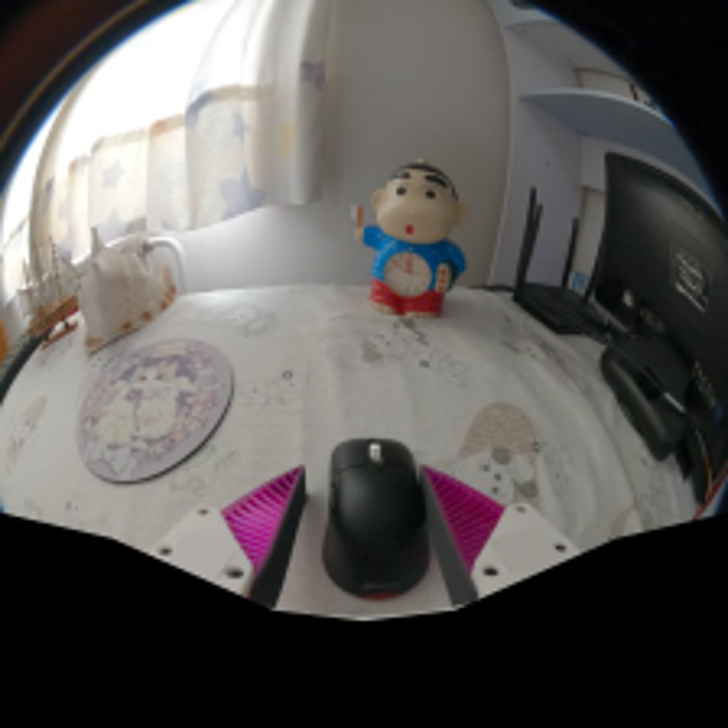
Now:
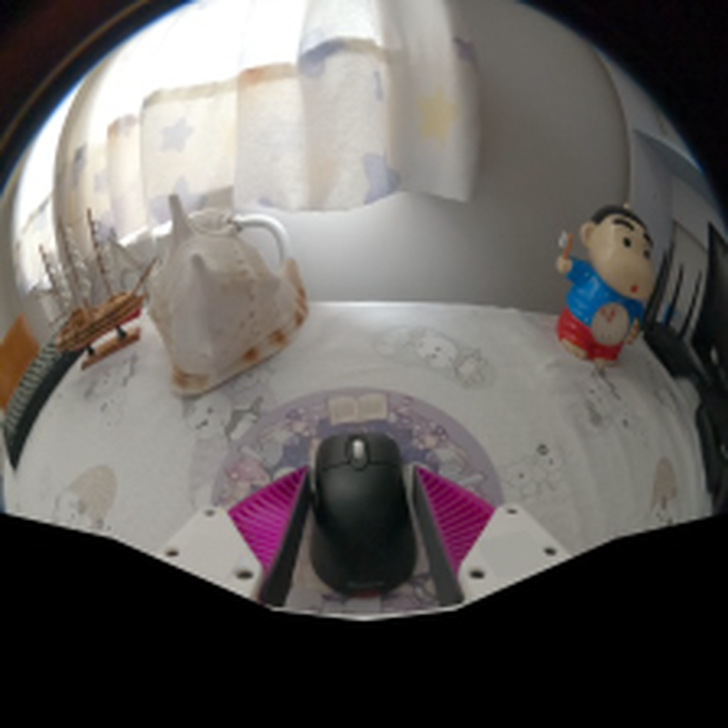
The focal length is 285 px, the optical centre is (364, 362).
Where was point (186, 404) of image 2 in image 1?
[89, 357]
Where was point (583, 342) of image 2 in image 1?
[388, 299]
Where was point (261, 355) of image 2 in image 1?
[134, 326]
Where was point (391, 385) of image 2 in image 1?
[195, 337]
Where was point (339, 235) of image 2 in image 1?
[223, 247]
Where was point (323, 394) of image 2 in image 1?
[155, 345]
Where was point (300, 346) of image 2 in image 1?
[157, 321]
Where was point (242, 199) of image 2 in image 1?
[151, 225]
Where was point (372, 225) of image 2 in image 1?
[247, 237]
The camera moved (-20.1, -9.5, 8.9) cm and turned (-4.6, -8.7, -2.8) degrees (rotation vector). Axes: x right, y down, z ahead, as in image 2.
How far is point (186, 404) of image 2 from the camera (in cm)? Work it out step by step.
Same point in image 1: (89, 357)
Lens distortion: too large to triangulate
Depth by eye ≈ 24.7 cm
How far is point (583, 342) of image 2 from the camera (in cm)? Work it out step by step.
Same point in image 1: (388, 299)
Lens distortion: too large to triangulate
Depth by eye ≈ 30.1 cm
